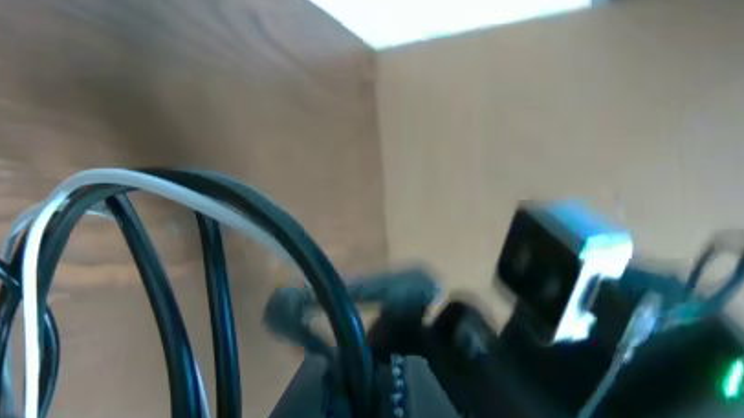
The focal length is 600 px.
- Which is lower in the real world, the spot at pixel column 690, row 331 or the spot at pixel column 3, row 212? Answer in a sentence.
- The spot at pixel column 3, row 212 is lower.
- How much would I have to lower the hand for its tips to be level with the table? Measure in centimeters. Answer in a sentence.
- The tips are 29.6 centimetres up.
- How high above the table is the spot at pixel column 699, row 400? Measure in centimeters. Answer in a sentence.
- It's 36.7 centimetres up.
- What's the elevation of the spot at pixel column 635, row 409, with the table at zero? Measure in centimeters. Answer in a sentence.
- Its height is 34.1 centimetres.
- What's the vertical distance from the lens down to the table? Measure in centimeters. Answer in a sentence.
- The camera is at 33.4 centimetres.
